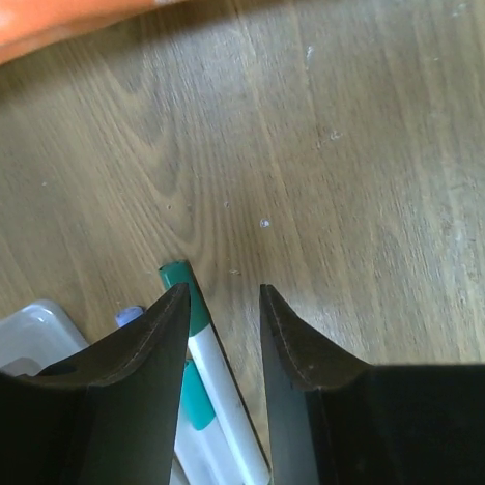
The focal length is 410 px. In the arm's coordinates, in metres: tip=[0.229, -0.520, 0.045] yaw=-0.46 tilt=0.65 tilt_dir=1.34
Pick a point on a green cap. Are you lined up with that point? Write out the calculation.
Green cap: at (174, 273)
Going straight down, the gripper lands at: (235, 272)
Gap right in the picture ≈ -0.025 m
Gap up in the picture ≈ 0.000 m
Picture right, in the arm's axes = (cos(yaw), sin(yaw)) = (cos(-0.46), sin(-0.46)) = (0.896, -0.444)
Picture up, in the arm's axes = (-sin(yaw), cos(yaw)) = (0.444, 0.896)
Move = gap right × picture right + gap up × picture up = -0.025 × (0.896, -0.444) + 0.000 × (0.444, 0.896) = (-0.022, 0.011) m
Goal = tip + move = (0.229, -0.520) + (-0.022, 0.011) = (0.207, -0.509) m
Length of the move = √((-0.022)² + 0.011²) = 0.025 m
Lined up (within 0.02 m)? 0.025 ≥ 0.02, so no
